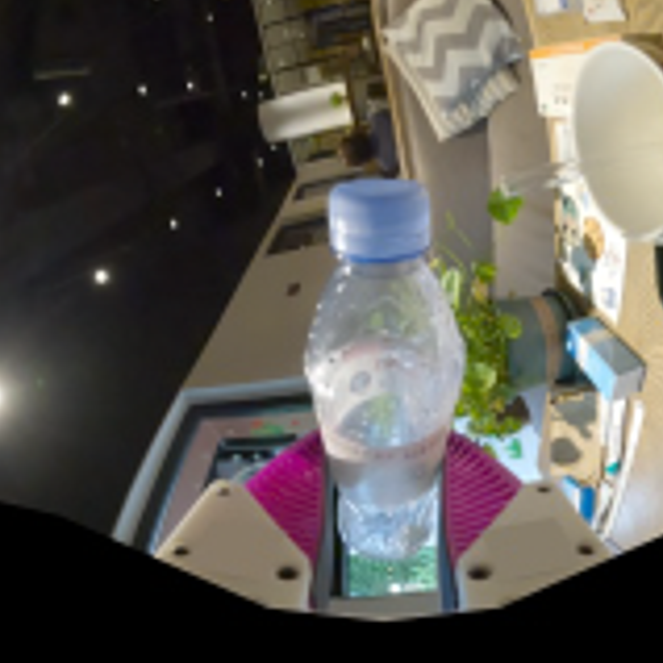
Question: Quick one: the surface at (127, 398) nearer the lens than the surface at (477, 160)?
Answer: no

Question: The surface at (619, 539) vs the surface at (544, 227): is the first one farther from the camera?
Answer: no

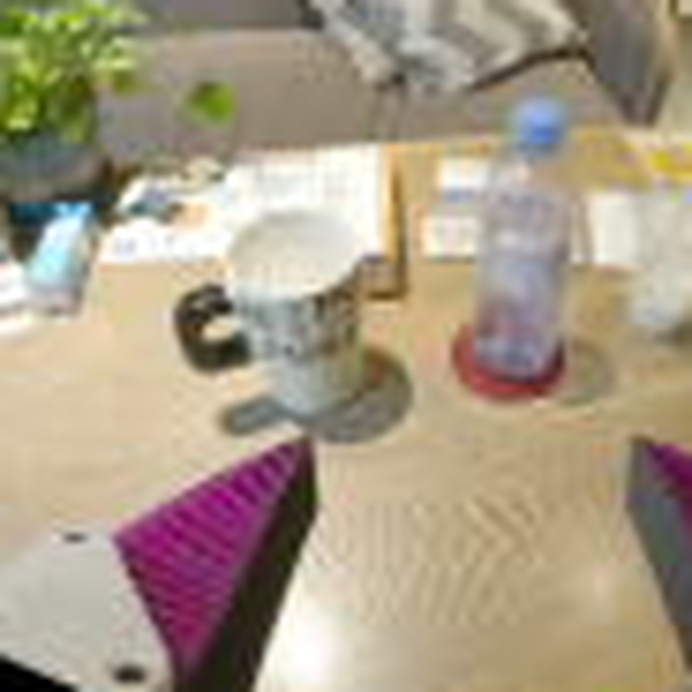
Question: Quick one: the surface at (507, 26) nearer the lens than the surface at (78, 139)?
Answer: no

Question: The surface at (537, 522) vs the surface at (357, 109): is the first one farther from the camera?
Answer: no

